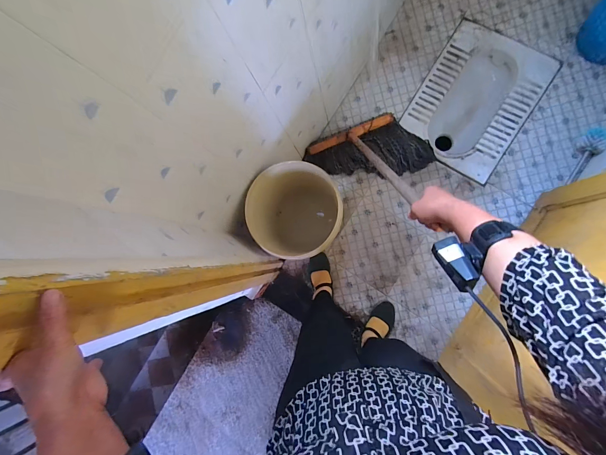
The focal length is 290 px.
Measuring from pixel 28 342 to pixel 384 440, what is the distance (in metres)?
0.370

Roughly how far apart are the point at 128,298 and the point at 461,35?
69.49 inches

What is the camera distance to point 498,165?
128.6cm

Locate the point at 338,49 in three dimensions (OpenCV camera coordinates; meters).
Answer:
(0.128, -0.642, 1.083)

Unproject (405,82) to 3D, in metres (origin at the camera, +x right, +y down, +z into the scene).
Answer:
(0.487, -0.686, 1.411)

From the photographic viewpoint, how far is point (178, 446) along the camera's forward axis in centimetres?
138.5

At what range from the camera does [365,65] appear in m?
1.400

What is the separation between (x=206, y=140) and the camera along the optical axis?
691mm

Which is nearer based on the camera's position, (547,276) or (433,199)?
(547,276)

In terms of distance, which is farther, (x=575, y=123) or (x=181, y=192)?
(x=575, y=123)

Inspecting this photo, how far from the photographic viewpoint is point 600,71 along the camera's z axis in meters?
1.311

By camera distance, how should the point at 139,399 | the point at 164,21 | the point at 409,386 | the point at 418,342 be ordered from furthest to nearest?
the point at 139,399, the point at 418,342, the point at 164,21, the point at 409,386

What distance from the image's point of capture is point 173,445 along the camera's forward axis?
1.390 meters

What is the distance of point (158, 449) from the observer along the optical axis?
137.8 cm

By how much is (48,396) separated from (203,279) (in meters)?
0.374

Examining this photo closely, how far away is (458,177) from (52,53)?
1.332 metres

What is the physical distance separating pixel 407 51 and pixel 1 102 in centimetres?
155.8

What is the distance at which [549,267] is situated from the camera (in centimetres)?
28.8

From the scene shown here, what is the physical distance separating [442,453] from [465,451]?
0.015 m

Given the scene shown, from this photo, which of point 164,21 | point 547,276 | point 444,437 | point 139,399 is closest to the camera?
point 444,437

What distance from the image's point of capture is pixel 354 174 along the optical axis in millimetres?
1348

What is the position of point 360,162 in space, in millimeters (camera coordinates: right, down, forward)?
(260, -289, 1320)

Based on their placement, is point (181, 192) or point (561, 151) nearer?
point (181, 192)
